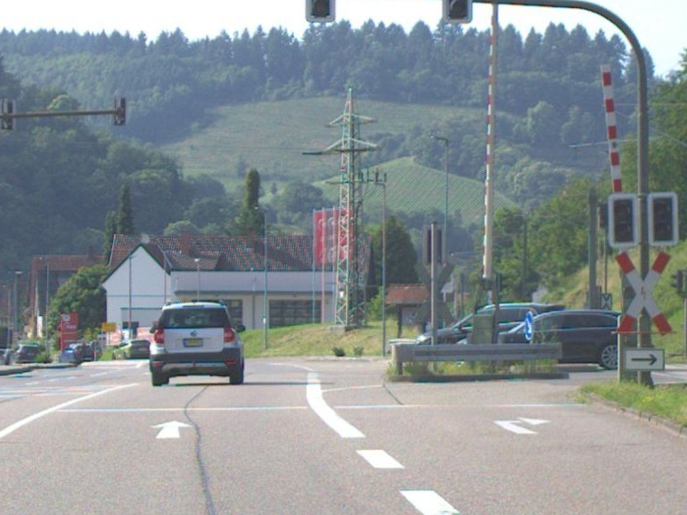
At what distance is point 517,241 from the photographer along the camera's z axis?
6213cm

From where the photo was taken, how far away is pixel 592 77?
46.5 metres

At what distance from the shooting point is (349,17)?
151ft

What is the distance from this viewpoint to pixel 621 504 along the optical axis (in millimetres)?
20807

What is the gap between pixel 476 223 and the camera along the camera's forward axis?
202ft

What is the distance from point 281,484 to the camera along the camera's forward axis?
23.1 m

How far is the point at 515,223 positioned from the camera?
62.1 metres

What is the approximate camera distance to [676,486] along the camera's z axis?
74.5ft

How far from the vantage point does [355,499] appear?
21.3 meters

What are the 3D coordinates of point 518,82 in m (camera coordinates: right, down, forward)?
(3.48, -3.47, 62.36)

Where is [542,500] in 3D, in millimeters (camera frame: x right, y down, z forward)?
(1343, 1636, 20990)
